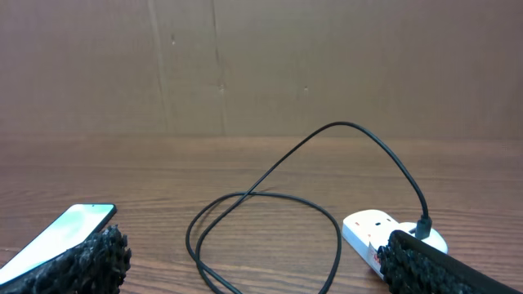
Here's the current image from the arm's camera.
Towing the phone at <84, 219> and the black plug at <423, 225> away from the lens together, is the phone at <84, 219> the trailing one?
no
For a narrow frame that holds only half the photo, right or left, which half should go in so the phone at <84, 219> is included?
left
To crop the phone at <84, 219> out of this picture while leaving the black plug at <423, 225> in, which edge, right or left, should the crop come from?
left
